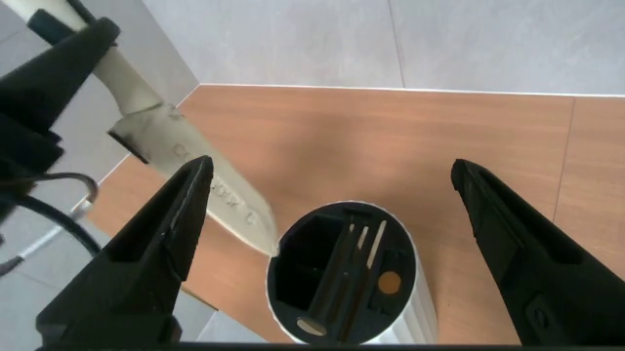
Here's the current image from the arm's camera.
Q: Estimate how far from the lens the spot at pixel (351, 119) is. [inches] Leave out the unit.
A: 31
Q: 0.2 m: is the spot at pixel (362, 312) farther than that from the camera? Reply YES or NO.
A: YES
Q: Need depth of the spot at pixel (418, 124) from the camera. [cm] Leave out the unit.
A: 68
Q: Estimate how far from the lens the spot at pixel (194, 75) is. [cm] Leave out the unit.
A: 115
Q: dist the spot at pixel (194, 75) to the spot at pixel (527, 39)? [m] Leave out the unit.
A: 1.01
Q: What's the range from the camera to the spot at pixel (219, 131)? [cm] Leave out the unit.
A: 98
